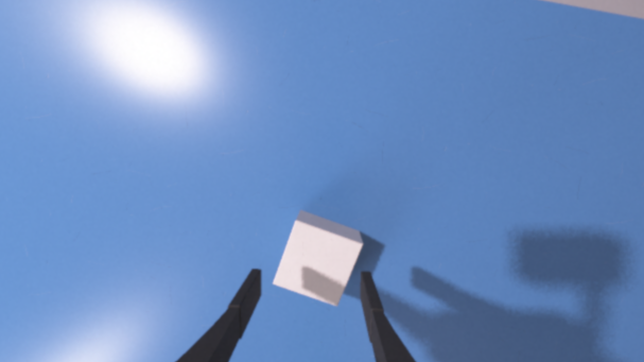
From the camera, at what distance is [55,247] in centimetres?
24.5

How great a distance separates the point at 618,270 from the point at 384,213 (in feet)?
0.728

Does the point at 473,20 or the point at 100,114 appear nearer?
the point at 473,20

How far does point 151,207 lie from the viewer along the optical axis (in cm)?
23.5

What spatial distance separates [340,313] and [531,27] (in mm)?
297

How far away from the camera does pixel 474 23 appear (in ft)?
0.664

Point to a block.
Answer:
[318, 258]

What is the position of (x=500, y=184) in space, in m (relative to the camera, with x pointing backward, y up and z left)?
(-0.221, -0.004, -0.158)

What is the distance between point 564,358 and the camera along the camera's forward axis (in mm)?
245

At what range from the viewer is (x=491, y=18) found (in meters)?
0.202

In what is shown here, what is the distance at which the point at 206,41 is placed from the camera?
0.694 feet

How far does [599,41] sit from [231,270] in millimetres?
369

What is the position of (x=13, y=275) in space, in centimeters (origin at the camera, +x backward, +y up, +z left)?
(-25.1, -9.4, 30.6)

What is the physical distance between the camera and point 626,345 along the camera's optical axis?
0.240 meters

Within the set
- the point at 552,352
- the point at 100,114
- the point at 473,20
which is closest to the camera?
the point at 473,20

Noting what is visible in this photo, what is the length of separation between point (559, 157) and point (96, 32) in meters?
0.408

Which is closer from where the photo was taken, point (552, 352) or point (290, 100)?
point (290, 100)

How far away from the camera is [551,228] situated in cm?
22.6
